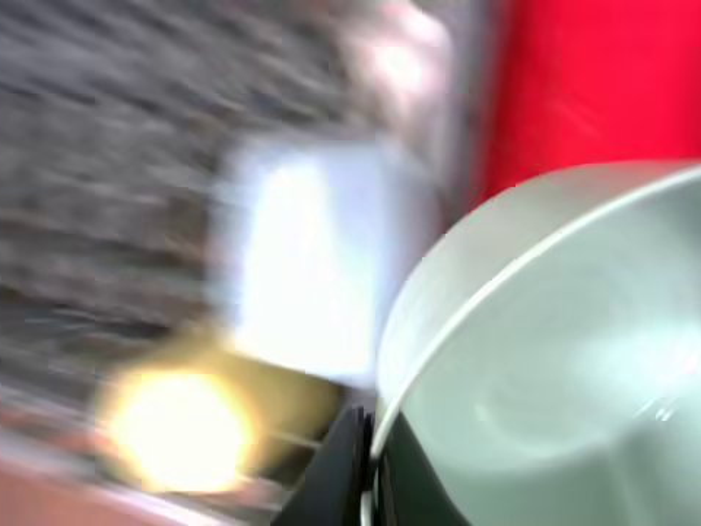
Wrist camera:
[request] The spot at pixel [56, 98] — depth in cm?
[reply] Its depth is about 38.1 centimetres.
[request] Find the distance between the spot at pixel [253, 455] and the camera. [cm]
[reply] The spot at pixel [253, 455] sits about 21.0 centimetres away.
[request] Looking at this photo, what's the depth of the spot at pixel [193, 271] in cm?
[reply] 34.6 centimetres from the camera.
